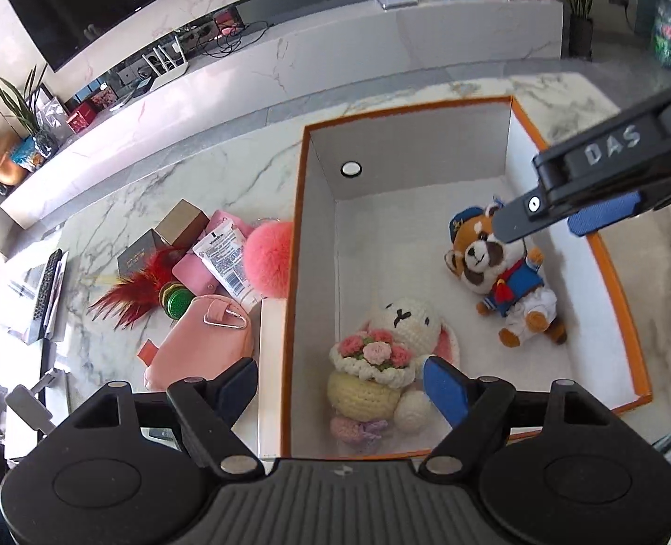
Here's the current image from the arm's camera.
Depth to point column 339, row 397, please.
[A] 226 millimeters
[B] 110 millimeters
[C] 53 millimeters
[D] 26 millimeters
A
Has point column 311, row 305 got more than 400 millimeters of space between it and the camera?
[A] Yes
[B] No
B
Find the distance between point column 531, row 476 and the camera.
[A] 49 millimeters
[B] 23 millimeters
A
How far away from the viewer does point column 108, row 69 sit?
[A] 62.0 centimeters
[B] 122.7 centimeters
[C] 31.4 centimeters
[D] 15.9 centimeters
B
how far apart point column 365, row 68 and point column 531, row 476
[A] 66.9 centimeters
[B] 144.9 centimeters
B
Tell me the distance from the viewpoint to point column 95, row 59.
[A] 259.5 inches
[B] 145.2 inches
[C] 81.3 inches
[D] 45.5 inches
D
